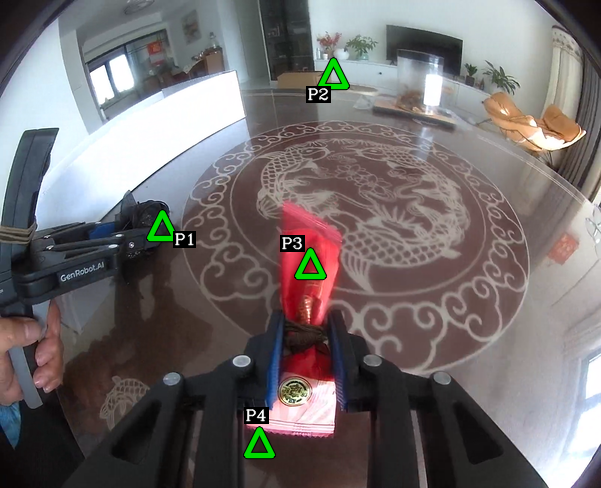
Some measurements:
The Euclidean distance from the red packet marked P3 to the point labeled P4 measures 4.0 inches.
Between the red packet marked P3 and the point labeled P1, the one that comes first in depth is the red packet marked P3.
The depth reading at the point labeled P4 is 3.6 inches.
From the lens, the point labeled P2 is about 88.4 inches away.
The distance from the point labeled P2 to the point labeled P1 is 124.0 inches.
